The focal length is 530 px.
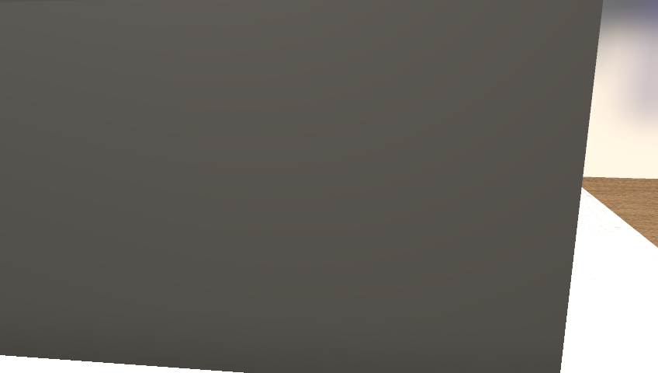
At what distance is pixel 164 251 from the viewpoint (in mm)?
314

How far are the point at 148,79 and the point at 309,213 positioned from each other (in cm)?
11.5

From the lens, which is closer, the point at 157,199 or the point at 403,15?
the point at 403,15

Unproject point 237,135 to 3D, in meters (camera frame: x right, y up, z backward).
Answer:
(-0.051, 0.028, -0.291)

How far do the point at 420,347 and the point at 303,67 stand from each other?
0.568ft

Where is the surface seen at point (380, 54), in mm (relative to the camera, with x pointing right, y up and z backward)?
(27, 68, -271)

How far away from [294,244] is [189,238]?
6.3 cm

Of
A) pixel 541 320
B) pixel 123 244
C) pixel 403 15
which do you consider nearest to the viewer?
pixel 403 15

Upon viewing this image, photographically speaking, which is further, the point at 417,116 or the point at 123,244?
the point at 123,244

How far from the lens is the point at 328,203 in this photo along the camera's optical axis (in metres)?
0.29

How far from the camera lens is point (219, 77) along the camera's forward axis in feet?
0.93

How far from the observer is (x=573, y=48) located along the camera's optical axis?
25.9 cm

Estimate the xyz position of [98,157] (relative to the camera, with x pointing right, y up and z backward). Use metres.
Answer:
(-0.133, 0.017, -0.305)

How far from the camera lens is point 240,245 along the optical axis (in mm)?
307

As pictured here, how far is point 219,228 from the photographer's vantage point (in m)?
0.31

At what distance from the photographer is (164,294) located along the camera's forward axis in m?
0.32

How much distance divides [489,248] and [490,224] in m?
0.01

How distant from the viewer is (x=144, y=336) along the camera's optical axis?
33.0 centimetres

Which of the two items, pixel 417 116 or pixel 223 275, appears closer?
pixel 417 116

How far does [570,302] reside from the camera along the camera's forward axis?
1.369 feet

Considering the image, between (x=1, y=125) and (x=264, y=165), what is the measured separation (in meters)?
0.16

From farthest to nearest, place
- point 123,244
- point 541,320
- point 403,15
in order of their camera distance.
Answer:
point 123,244, point 541,320, point 403,15

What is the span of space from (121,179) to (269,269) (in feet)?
0.33
